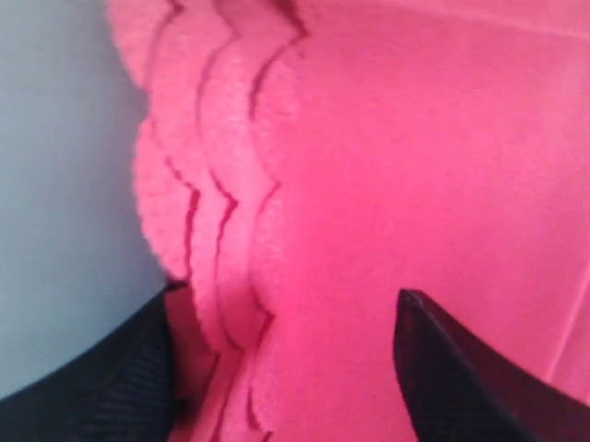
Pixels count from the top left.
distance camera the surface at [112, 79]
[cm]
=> 9.7 centimetres
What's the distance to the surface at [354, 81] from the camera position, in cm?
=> 11.9 centimetres
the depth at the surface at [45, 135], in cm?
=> 9.6 centimetres
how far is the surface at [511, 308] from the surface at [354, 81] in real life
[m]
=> 0.120 metres
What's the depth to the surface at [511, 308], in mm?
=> 182 millimetres
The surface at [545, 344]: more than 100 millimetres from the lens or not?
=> yes
